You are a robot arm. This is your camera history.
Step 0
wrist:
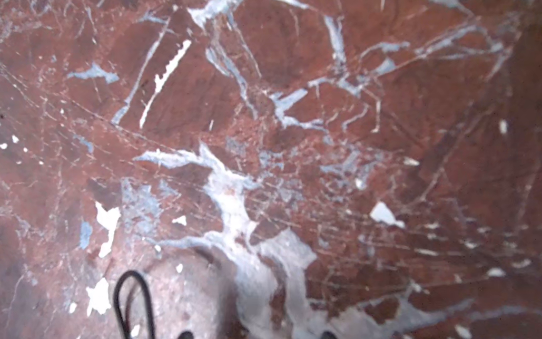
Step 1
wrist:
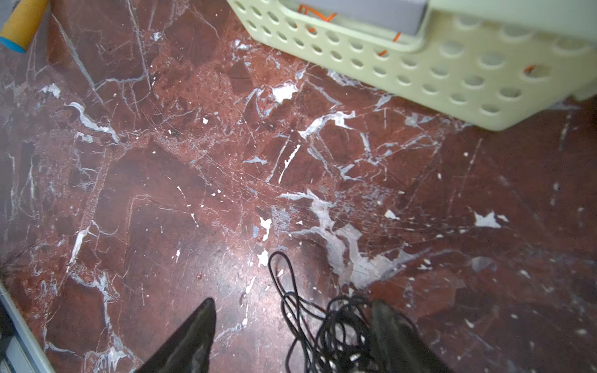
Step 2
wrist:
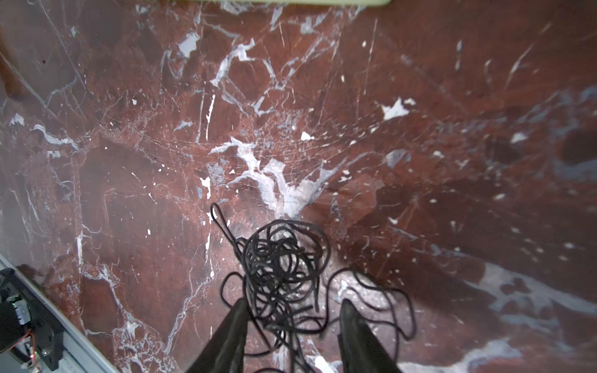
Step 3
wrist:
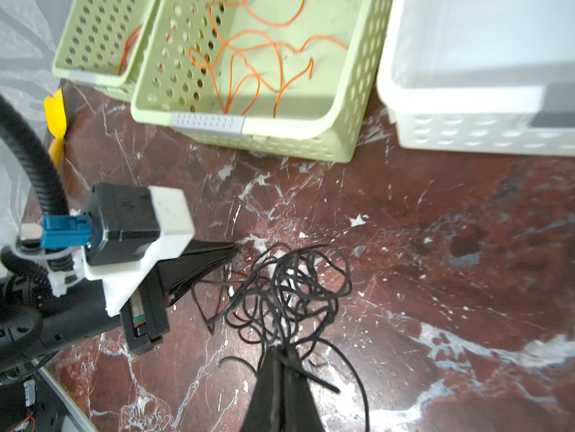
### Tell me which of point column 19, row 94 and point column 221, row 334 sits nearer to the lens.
Point column 221, row 334 is closest.

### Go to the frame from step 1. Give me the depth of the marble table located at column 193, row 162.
Looks like 19.3 cm.

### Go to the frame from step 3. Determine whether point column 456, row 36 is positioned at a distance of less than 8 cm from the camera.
No

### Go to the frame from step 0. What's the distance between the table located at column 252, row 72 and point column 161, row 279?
I'd say 6.8 cm.

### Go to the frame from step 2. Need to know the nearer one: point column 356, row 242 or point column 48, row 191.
Point column 356, row 242 is nearer.

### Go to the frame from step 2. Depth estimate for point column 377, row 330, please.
Point column 377, row 330 sits about 12.3 cm away.

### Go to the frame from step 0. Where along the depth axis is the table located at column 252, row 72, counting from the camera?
Estimated at 11.0 cm.

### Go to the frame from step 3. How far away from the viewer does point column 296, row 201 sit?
Depth: 23.3 cm.

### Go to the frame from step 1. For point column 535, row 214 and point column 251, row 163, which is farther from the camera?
Point column 251, row 163 is farther.

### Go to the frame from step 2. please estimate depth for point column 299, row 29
I'd estimate 12.6 cm.

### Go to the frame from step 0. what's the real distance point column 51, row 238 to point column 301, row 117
About 9.7 cm.

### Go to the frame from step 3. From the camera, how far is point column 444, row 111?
Close to 11.5 cm.

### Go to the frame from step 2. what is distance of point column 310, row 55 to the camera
12.5 cm, roughly.

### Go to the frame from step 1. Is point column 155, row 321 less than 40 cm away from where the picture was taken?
Yes

